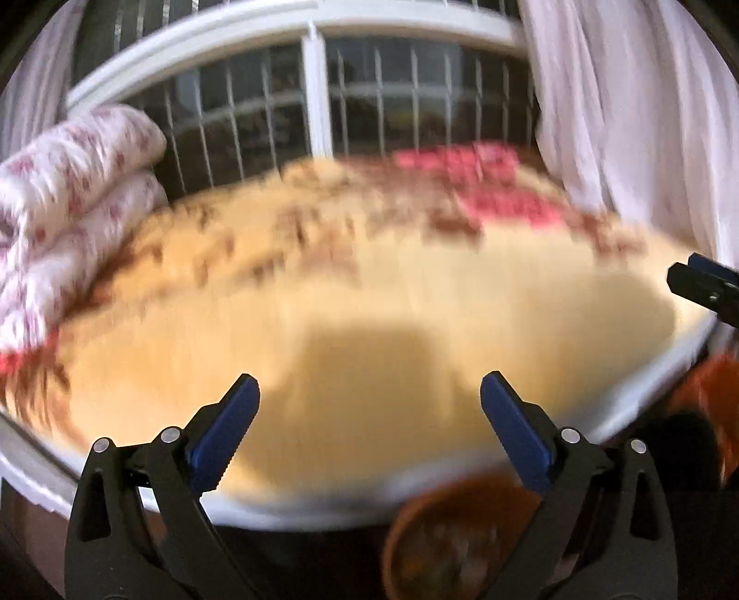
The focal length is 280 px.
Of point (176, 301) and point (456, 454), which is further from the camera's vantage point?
point (176, 301)

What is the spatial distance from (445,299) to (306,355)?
0.11 metres

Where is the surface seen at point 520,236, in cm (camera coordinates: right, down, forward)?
(21.8, -9.3, 36.7)

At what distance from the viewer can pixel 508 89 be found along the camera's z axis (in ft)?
2.24

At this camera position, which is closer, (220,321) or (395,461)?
(395,461)

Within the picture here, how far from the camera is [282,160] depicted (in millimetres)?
756

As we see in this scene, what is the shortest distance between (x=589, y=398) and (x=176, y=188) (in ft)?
3.53

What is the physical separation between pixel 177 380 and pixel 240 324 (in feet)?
0.22

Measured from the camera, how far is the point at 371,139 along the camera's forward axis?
0.76 meters

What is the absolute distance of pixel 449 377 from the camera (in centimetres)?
15.7

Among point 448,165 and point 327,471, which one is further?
point 448,165

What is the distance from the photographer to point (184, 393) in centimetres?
14.9

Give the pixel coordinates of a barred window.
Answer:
(324, 106)

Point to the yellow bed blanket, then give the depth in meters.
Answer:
(370, 286), 0.238 meters

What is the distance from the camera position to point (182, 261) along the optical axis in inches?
12.91

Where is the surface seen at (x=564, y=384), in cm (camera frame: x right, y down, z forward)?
(12.8, 5.6, 15.1)

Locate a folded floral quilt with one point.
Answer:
(60, 203)

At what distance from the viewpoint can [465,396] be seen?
0.15m

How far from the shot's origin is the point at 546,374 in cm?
15.3

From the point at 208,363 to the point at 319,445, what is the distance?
0.10 meters

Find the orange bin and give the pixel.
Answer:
(444, 540)
